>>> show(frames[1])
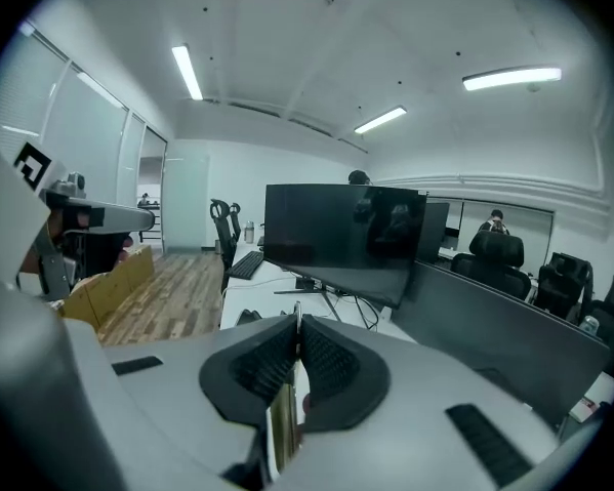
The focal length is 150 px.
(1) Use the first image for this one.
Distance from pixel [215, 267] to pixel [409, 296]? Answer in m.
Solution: 2.92
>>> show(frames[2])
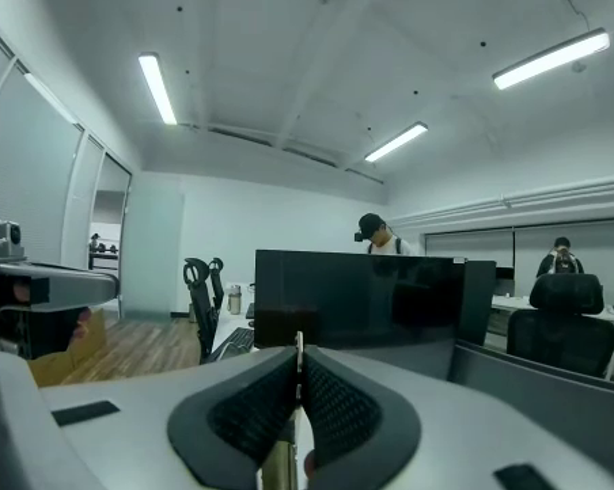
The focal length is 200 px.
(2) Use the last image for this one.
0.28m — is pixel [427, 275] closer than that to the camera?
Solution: No
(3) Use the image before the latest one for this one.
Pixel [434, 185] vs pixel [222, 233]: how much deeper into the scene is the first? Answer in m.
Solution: 1.35
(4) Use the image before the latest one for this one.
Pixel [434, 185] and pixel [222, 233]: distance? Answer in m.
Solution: 3.49
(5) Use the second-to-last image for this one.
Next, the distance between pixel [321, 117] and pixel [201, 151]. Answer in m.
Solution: 2.89
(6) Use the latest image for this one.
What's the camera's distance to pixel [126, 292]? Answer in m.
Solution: 2.67
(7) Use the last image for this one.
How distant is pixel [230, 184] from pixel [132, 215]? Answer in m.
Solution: 1.78
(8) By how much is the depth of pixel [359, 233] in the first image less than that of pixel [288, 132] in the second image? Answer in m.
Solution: 2.88
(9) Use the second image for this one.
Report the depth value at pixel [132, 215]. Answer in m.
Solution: 2.78
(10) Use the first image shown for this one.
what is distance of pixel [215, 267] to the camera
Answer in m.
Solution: 2.56
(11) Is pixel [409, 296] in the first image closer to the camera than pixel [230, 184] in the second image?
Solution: Yes
